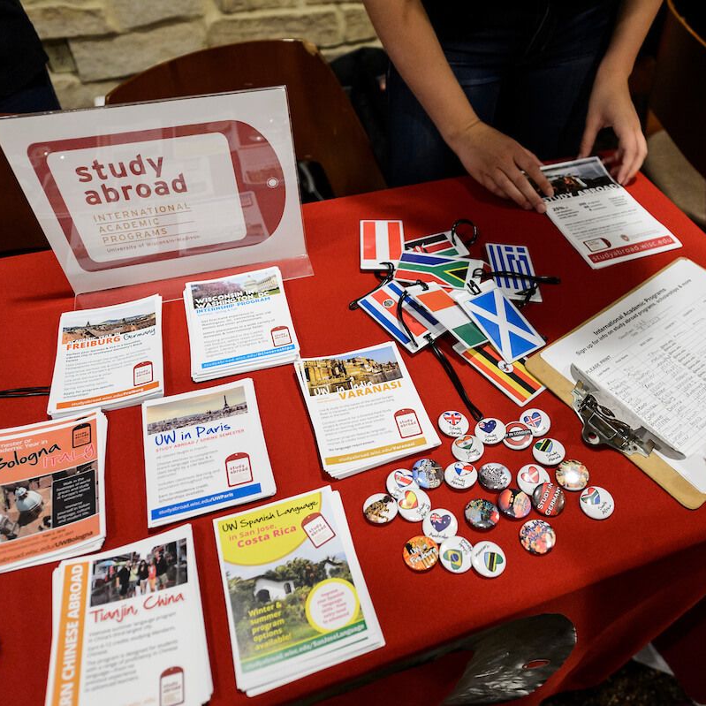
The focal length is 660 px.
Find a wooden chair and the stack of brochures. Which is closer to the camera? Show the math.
Wooden chair: at (304, 94), depth ≈ 117.2 cm
Stack of brochures: at (292, 590), depth ≈ 55.2 cm
Comparison: 55.2 < 117.2
Answer: stack of brochures
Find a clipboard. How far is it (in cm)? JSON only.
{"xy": [636, 459], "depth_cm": 64.8}
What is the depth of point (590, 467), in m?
0.643
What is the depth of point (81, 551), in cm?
56.6
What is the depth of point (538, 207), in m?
0.898
